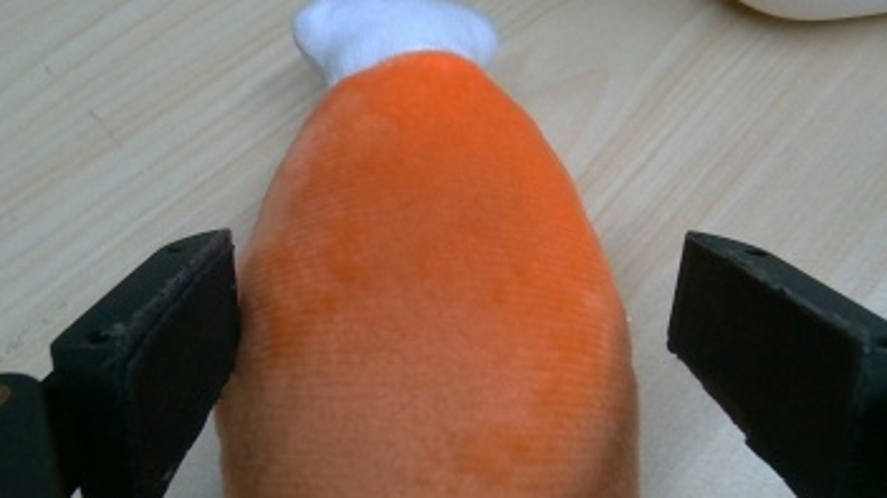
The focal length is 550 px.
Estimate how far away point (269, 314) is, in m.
0.08
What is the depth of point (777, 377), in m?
0.07
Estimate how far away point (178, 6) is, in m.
0.18
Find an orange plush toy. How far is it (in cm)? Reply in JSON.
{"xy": [428, 408], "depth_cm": 7.7}
